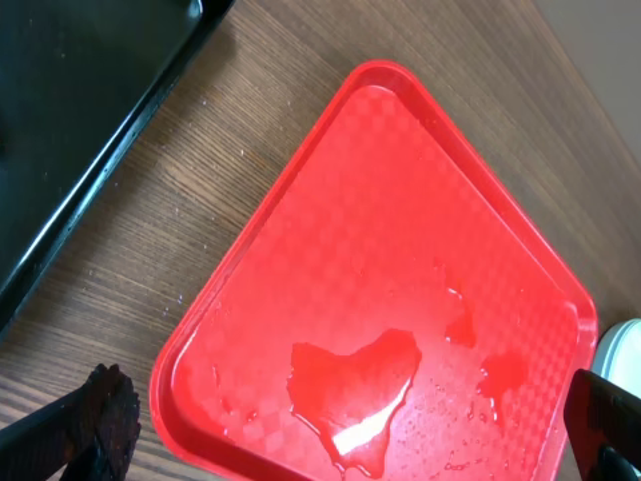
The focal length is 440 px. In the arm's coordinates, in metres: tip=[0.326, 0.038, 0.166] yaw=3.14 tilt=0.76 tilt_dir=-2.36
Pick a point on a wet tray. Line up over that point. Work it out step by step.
Wet tray: pixel (381, 342)
Going straight down, the gripper lands at: (172, 312)
Offset right in the image ≈ 0.150 m
Offset up in the image ≈ -0.031 m
Image right, in the arm's axes = (cos(yaw), sin(yaw)) = (cos(3.14), sin(3.14)) = (-1.000, 0.002)
Image up, in the arm's axes = (-sin(yaw), cos(yaw)) = (-0.002, -1.000)
Move = offset right · image right + offset up · image up = 0.150 · (-1.000, 0.002) + (-0.031) · (-0.002, -1.000) = (-0.150, 0.031) m
Target = tip + move = (0.326, 0.038) + (-0.150, 0.031) = (0.176, 0.069) m
Distance to move = √((-0.150)² + 0.031²) = 0.153 m
Lined up before the move (within 0.02 m)? 0.153 ≥ 0.02, so no
